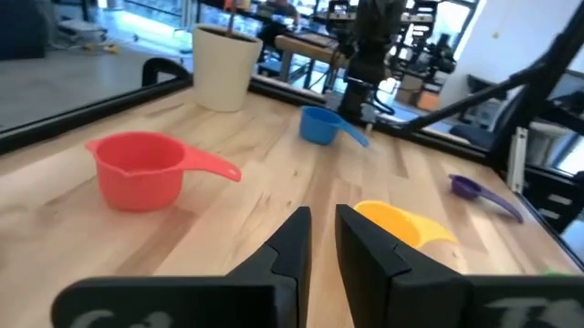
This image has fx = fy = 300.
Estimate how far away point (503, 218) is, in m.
0.500
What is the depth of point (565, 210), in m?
0.690
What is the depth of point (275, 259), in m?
0.065
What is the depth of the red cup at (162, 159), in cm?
34.6
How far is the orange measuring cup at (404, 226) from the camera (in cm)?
33.7
